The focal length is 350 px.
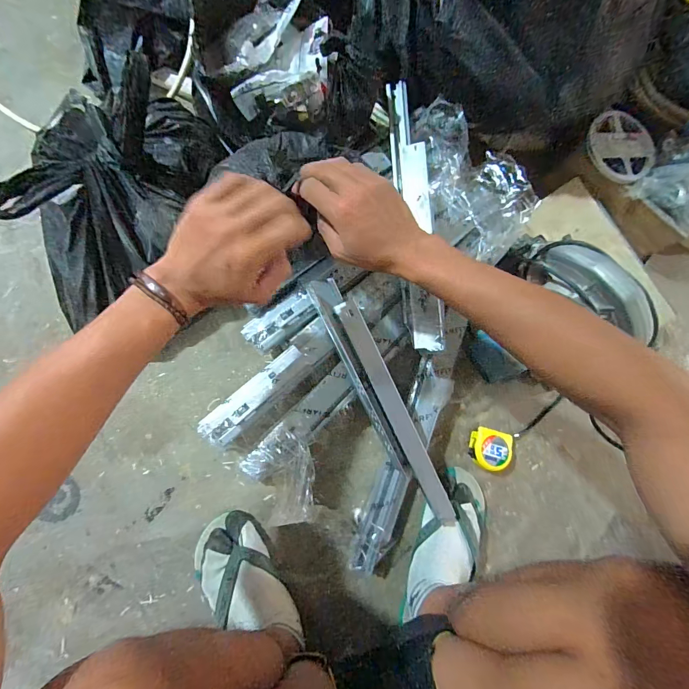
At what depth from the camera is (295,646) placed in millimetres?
456

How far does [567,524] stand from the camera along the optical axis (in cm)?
61.9

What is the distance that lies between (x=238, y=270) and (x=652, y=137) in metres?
0.787

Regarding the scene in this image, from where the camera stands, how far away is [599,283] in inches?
19.16

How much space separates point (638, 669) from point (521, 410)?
0.474 metres

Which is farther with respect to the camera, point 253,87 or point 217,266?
point 253,87

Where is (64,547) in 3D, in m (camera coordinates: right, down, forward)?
(-0.410, 0.297, 0.513)

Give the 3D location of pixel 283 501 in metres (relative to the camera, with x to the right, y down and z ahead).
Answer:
(-0.088, 0.224, 0.502)

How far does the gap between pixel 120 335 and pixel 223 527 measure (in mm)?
382

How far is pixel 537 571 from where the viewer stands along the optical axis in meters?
0.296

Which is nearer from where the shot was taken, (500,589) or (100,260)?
(500,589)

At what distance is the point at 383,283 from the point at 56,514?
23.23 inches

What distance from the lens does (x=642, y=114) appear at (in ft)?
2.034

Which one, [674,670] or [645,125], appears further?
[645,125]

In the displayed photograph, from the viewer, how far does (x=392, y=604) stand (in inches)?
21.52

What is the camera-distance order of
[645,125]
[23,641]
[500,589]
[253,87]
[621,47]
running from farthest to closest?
[645,125] > [621,47] > [23,641] > [253,87] > [500,589]

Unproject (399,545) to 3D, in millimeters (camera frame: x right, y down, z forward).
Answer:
(90, 330, 575)

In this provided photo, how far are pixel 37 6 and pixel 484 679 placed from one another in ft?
3.621

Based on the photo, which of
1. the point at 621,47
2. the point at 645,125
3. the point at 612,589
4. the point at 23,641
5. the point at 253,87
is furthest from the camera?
the point at 645,125

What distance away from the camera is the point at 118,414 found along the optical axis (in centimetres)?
54.8

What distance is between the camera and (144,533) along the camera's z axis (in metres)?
0.533

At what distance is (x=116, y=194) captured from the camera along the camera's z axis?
16.55 inches
